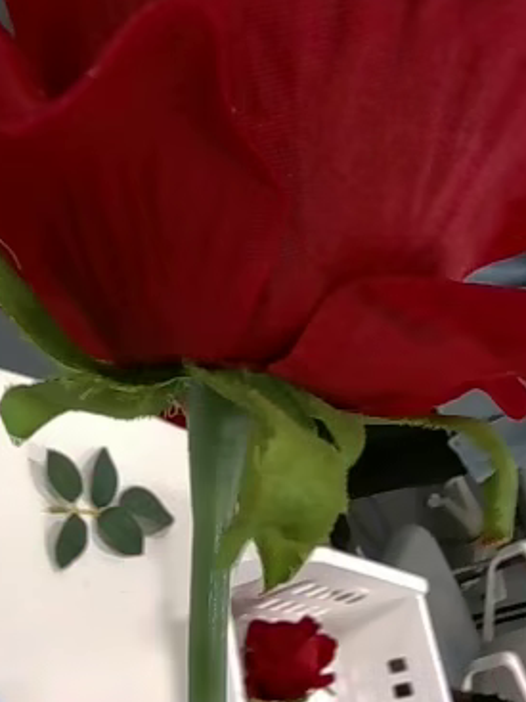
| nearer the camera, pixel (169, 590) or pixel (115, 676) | Pixel (115, 676). |
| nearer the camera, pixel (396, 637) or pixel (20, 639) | Pixel (20, 639). |
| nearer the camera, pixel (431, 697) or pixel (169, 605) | Pixel (169, 605). |
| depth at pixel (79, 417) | 63.2 cm. |
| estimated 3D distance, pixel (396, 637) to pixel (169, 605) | 29.3 cm. |
